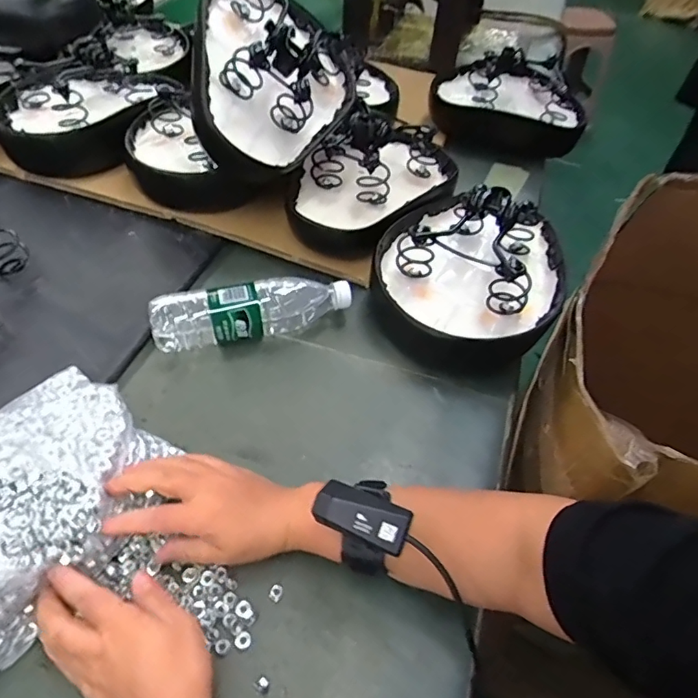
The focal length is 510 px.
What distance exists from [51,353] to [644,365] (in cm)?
116.2

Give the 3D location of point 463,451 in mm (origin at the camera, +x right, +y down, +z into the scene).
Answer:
(120, 107, 530)

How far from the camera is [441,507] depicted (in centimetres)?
38.0

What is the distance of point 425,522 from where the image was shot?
38.2cm

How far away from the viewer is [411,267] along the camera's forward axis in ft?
1.974

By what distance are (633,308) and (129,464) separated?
3.290 ft

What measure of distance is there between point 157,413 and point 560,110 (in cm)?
80.1

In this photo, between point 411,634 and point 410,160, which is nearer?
point 411,634

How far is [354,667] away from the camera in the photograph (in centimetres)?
39.9

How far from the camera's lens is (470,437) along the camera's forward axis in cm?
54.0

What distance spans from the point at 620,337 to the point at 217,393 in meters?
0.935

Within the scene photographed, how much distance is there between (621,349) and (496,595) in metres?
0.936

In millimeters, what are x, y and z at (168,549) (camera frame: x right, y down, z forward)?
(-151, 168, 425)

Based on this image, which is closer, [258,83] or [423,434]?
[423,434]

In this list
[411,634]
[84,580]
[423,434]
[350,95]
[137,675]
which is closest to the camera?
[137,675]

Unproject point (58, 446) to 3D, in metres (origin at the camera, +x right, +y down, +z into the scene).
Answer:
(-0.249, 0.084, 0.433)

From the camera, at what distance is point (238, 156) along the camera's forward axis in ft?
1.926

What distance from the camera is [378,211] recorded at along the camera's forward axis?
0.667 metres

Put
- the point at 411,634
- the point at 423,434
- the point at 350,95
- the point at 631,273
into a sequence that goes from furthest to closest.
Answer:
the point at 631,273 → the point at 350,95 → the point at 423,434 → the point at 411,634

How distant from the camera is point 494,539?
0.364m

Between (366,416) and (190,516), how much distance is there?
20.9 cm

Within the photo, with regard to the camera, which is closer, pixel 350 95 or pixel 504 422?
pixel 504 422

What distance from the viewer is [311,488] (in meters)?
0.437
